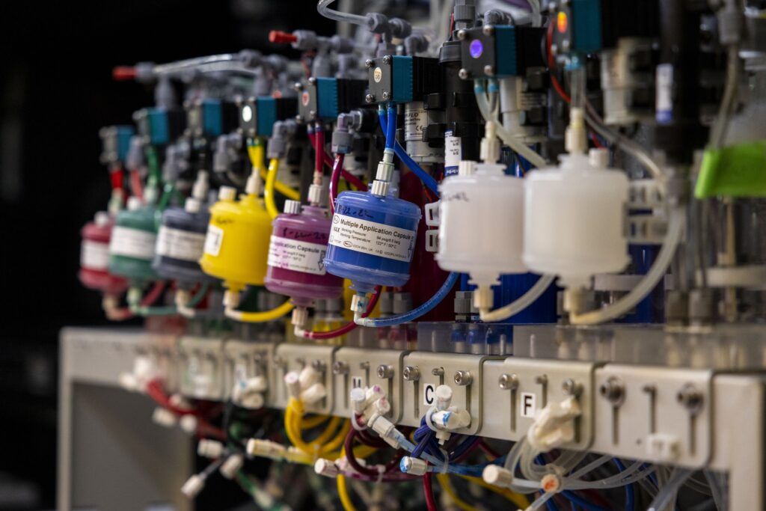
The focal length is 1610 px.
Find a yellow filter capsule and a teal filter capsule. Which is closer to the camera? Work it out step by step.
Yellow filter capsule: pixel (237, 240), depth ≈ 133.2 cm
Teal filter capsule: pixel (134, 242), depth ≈ 155.0 cm
Comparison: 133.2 < 155.0
Answer: yellow filter capsule
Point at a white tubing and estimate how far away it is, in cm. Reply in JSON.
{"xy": [647, 279], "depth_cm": 105.3}
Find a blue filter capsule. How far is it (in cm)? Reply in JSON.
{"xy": [372, 240], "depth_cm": 116.6}
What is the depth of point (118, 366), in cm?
164.5
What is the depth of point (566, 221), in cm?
101.5
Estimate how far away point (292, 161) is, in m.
1.36
